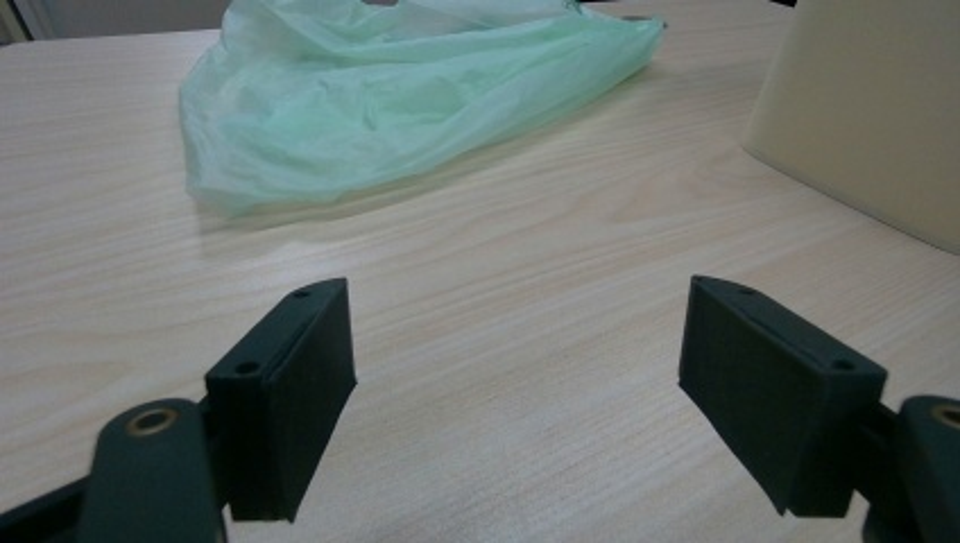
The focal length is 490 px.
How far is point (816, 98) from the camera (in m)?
0.257
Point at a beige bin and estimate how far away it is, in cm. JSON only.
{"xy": [854, 121], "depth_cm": 24.6}
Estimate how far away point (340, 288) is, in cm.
9.5
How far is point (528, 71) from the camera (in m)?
0.298
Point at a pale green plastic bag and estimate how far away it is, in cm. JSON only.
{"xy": [345, 91], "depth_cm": 28.0}
